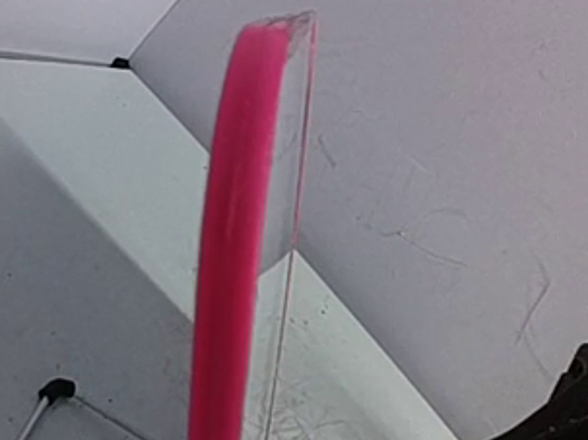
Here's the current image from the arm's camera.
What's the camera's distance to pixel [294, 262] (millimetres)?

820 mm

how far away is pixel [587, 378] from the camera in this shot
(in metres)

0.200 m

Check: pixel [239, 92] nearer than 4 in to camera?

yes

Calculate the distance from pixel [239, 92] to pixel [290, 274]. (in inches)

28.2 in

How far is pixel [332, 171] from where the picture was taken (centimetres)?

86.3 cm

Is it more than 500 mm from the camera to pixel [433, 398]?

yes

